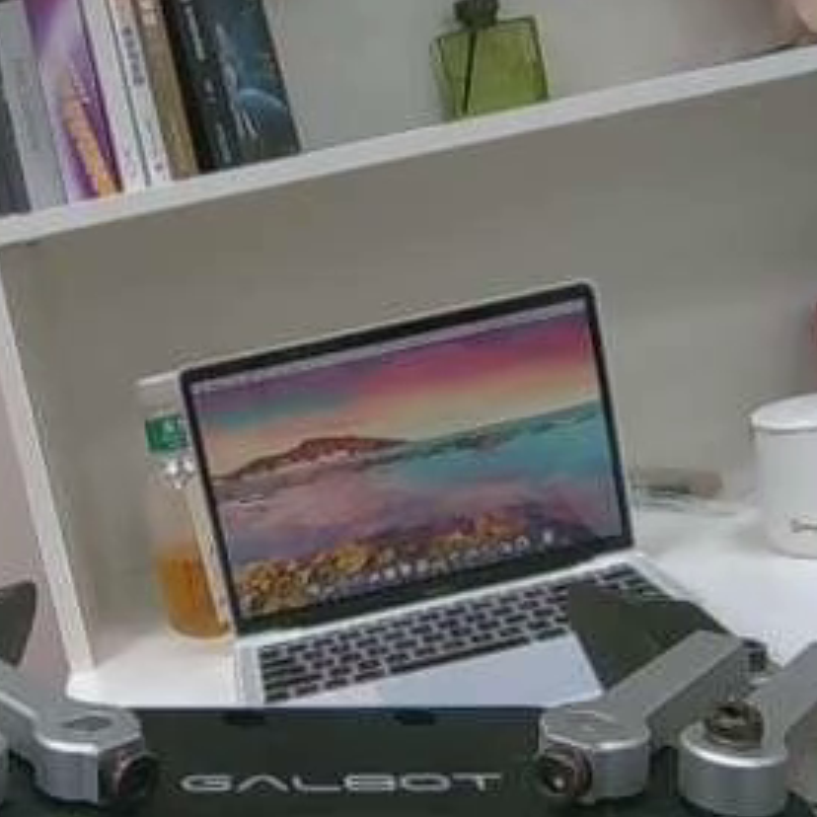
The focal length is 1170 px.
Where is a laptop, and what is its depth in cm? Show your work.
Location: (412, 486)
Opposite edges: (217, 568), (623, 481)
Apparent size = sqrt((623 - 217)^2 + (568 - 481)^2) = 415 px
Physical size: about 29.9 cm
Distance = focal length * physical size / apparent size = 1170 * 29.9 / 415 = 84.3 cm
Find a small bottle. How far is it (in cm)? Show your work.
Location: (170, 457)
Opposite edges: (151, 379), (196, 636)
Apparent size = sqrt((196 - 151)^2 + (636 - 379)^2) = 261 px
Physical size: about 20.1 cm
Distance = focal length * physical size / apparent size = 1170 * 20.1 / 261 = 90.1 cm
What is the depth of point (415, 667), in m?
0.736
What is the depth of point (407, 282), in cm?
110.9
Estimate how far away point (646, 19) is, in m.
1.101
